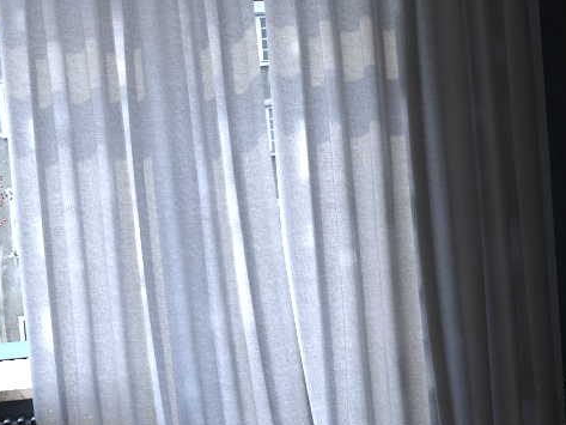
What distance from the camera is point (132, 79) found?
3477 mm

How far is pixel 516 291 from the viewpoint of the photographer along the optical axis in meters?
3.77

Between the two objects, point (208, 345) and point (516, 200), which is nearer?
point (208, 345)

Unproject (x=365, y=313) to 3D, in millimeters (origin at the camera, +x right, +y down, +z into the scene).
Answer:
(275, 339, 3611)

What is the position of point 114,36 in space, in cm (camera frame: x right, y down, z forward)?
(-55, -58, 348)

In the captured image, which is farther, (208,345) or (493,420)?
(493,420)

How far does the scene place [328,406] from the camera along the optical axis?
11.8 feet

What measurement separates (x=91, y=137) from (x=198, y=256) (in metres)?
0.53

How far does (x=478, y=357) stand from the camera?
12.1 feet

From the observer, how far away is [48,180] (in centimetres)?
342

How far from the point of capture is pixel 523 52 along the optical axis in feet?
12.3

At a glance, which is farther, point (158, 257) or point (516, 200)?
point (516, 200)

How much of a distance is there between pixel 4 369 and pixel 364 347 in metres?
1.30

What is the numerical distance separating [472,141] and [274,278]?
809 millimetres

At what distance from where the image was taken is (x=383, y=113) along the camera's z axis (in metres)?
3.66

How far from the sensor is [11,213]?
12.5 ft

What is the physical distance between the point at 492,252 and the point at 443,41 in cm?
73

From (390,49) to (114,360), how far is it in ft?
4.55

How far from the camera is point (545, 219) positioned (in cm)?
378

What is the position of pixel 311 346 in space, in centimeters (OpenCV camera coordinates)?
(10, 45, 361)

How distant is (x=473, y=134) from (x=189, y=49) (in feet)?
3.26
